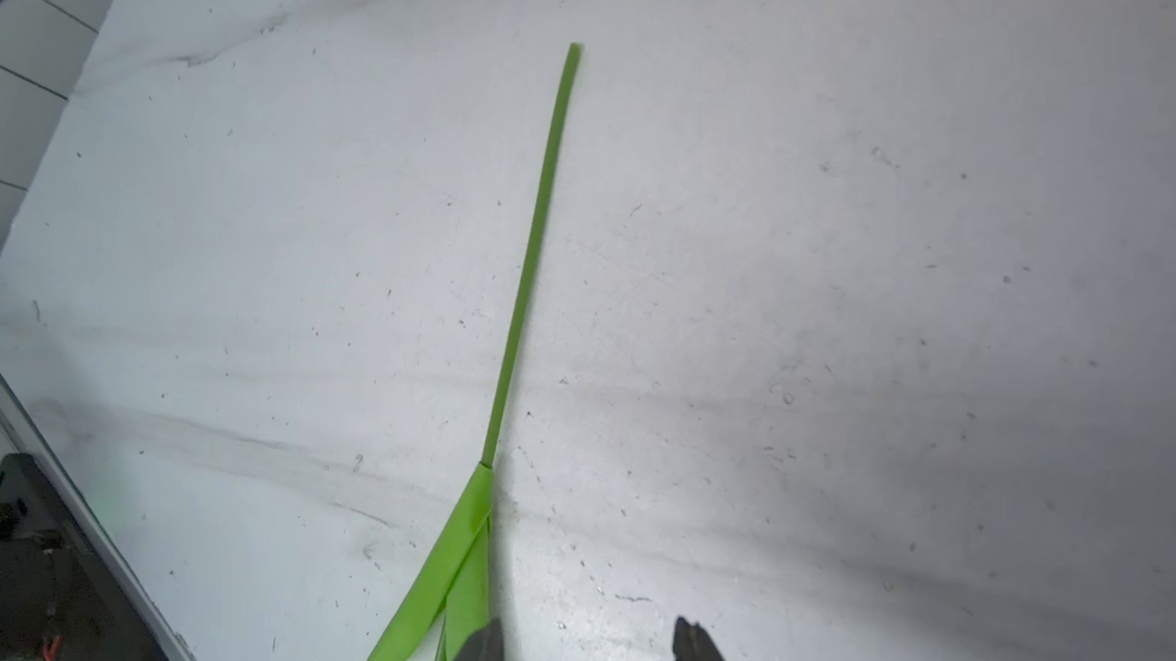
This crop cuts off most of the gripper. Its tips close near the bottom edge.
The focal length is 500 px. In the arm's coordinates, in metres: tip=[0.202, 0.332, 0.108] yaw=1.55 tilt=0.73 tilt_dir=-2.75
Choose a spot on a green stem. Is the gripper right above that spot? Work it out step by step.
Green stem: at (573, 53)
Going straight down, the gripper lands at: (679, 571)
Offset right in the image ≈ -0.042 m
Offset up in the image ≈ 0.210 m
Image right, in the arm's axes = (cos(yaw), sin(yaw)) = (cos(1.55), sin(1.55)) = (0.021, 1.000)
Image up, in the arm's axes = (-sin(yaw), cos(yaw)) = (-1.000, 0.021)
Move = offset right · image right + offset up · image up = -0.042 · (0.021, 1.000) + 0.210 · (-1.000, 0.021) = (-0.211, -0.038) m
Goal = tip + move = (0.202, 0.332) + (-0.211, -0.038) = (-0.009, 0.294) m
Distance to move = √((-0.211)² + (-0.038)²) = 0.214 m
Lined up (within 0.02 m)? 0.214 ≥ 0.02, so no
